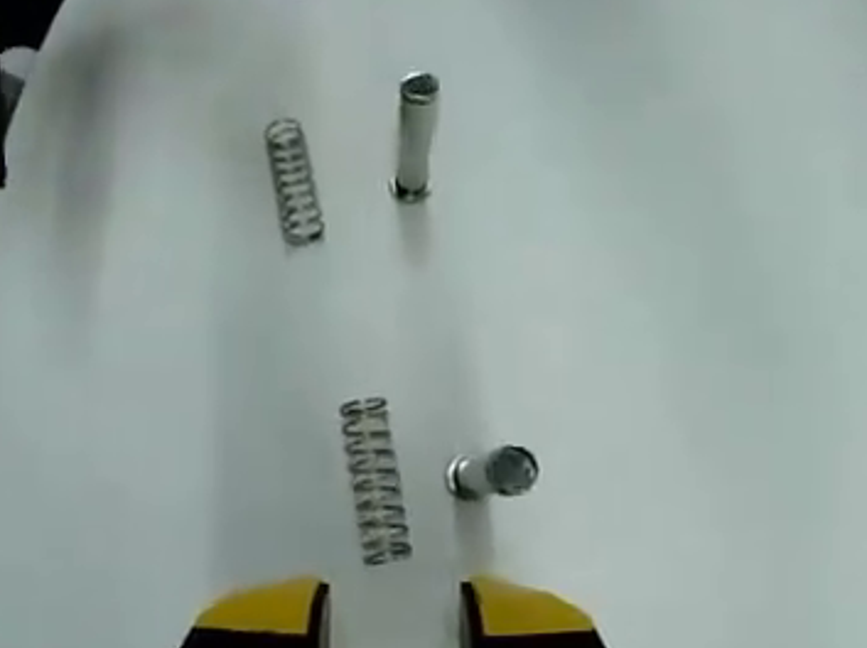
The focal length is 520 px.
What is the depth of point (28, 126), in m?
0.207
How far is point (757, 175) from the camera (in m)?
0.200
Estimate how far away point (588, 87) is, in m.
0.209
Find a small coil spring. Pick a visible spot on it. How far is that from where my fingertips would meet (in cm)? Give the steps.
Where the fingertips would meet: at (392, 599), depth: about 12.5 cm
Small coil spring: at (364, 418), depth: about 16.8 cm
Ahead = object depth - fingertip depth = 16.8 - 12.5 = 4.3 cm
Right of the fingertips: about -0.8 cm
Down from the fingertips: about -4.3 cm
Distance = sqrt(ahead^2 + right^2 + down^2) = sqrt(4.3^2 + (-0.8)^2 + (-4.3)^2) = 6.1 cm
